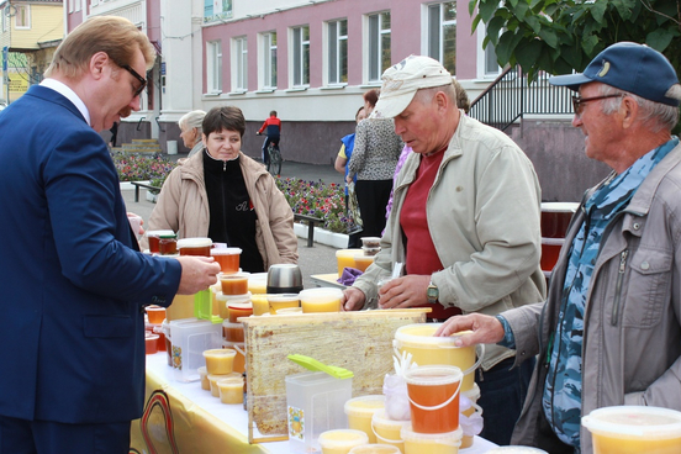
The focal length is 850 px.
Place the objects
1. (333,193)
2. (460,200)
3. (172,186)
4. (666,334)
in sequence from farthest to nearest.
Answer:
1. (333,193)
2. (172,186)
3. (460,200)
4. (666,334)

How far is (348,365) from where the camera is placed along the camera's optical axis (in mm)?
2737

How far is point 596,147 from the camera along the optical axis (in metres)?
2.45

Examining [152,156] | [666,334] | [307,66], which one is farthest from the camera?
[152,156]

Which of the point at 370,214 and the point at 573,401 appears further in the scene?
the point at 370,214

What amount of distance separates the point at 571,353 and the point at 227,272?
1977 millimetres

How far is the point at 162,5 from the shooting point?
33.1 m

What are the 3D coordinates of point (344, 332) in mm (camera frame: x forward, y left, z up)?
(2726, -14, -339)

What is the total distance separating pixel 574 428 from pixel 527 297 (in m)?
0.94

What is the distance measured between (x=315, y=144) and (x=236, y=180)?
2103cm

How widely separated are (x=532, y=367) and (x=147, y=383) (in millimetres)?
1659

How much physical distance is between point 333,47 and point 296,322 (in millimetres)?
23380

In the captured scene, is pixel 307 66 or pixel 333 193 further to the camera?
pixel 307 66

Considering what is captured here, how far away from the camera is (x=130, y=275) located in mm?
2588

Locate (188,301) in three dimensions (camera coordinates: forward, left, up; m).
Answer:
(3.77, 0.67, -0.33)

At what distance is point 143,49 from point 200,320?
4.01 feet

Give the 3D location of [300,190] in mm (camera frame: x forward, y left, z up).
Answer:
(15698, 736, 668)

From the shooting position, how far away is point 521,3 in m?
4.18

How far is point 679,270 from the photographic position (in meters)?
2.17

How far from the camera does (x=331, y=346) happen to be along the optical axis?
2709 mm

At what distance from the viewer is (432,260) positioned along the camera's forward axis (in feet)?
11.3

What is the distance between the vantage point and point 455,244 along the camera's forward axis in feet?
10.8

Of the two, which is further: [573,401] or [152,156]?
[152,156]
